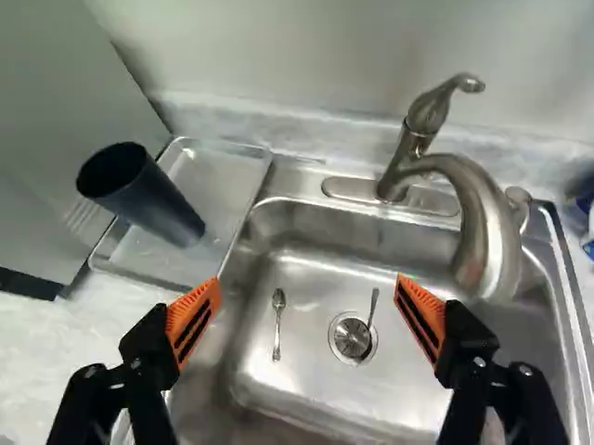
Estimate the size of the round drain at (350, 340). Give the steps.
Real size ~ 10.2 cm
Opposite edges: (338, 357), (365, 321)
Size in the image = sqrt((365 - 338)**2 + (357 - 321)**2) = 45 px
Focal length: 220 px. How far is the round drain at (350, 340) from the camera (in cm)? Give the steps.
Depth = focal length * real size / size in the image = 220 * 10.2 / 45 = 49.9 cm
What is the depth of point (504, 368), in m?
0.105
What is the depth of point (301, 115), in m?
0.423
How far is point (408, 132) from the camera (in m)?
0.297
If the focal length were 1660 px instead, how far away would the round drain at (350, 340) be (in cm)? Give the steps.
Depth = focal length * real size / size in the image = 1660 * 10.2 / 45 = 376.3 cm
